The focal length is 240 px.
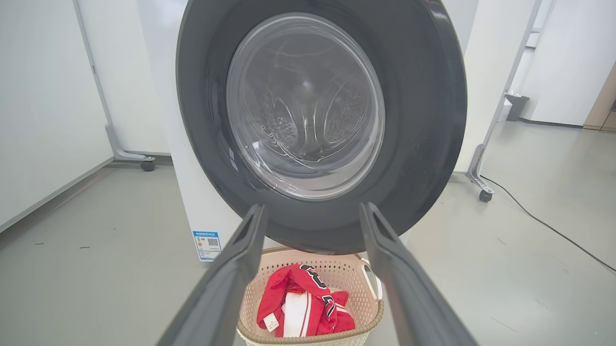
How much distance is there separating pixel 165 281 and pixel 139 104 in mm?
820

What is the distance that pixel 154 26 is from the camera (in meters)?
0.40

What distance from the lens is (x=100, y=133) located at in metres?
1.05

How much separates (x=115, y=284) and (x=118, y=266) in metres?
0.06

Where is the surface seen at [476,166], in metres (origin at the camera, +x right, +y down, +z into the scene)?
(0.870, -0.031, 1.198)

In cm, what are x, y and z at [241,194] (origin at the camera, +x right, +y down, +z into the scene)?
(-12.9, 4.2, 46.7)

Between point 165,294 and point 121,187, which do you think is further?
point 121,187

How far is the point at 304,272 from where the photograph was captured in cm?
50.3

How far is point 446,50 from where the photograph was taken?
26.0 cm

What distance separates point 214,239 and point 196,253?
14.1 cm

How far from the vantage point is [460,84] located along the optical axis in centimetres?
26.6

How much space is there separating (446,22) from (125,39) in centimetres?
114.8

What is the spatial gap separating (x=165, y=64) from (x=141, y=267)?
0.53 metres

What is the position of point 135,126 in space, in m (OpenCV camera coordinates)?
(-0.794, -0.214, 1.089)

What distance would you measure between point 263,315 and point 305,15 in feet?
1.91

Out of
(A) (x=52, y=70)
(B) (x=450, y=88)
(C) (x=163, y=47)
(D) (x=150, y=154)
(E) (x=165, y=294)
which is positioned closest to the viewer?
(B) (x=450, y=88)

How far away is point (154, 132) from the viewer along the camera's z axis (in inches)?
43.25

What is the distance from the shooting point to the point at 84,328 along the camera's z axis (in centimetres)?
46.3

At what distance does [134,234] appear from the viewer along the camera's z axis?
0.73 m

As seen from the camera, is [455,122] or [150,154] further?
[150,154]

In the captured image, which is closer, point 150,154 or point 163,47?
point 163,47

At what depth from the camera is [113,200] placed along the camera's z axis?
871 millimetres

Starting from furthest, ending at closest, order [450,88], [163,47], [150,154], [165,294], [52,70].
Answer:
[150,154], [52,70], [165,294], [163,47], [450,88]
